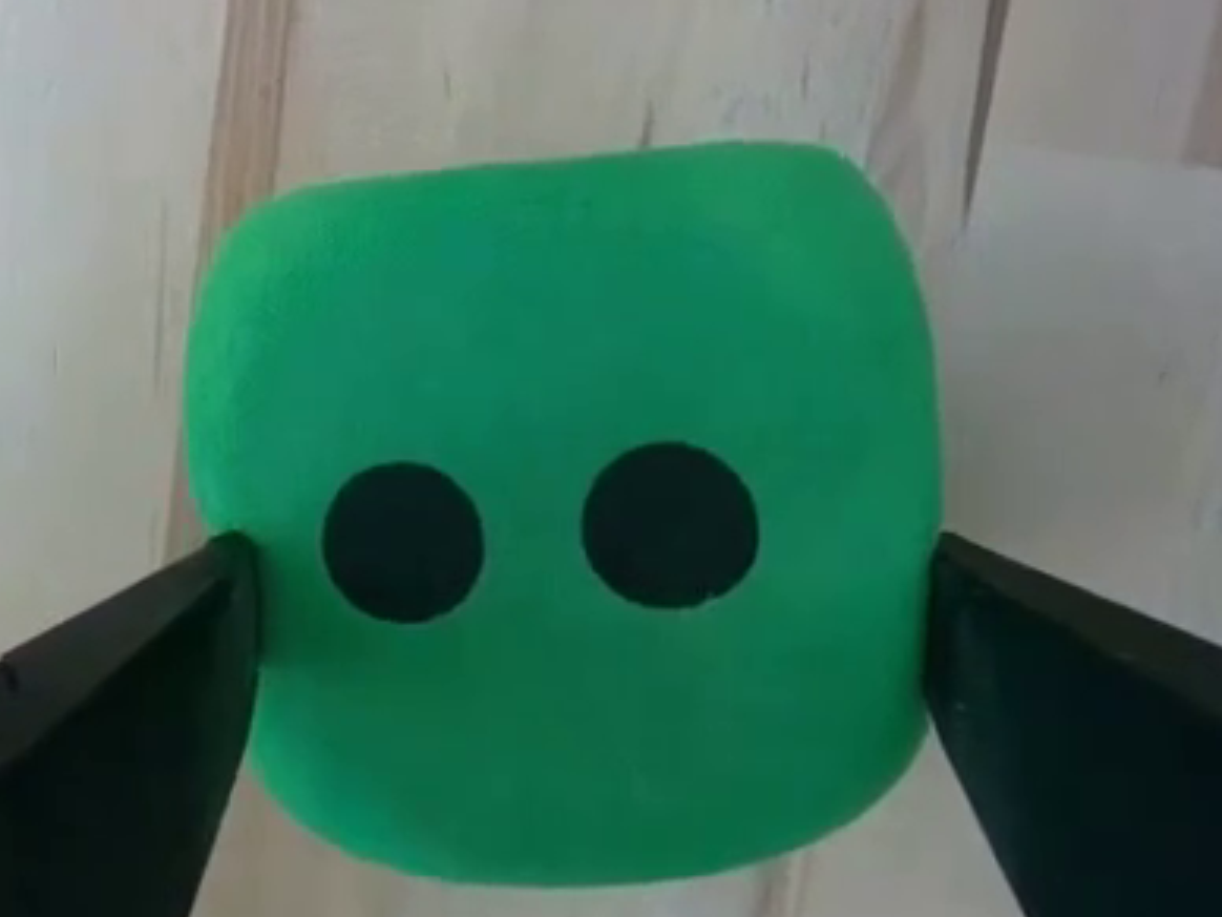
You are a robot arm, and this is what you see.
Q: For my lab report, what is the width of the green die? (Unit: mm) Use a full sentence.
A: The green die is roughly 67 mm across.
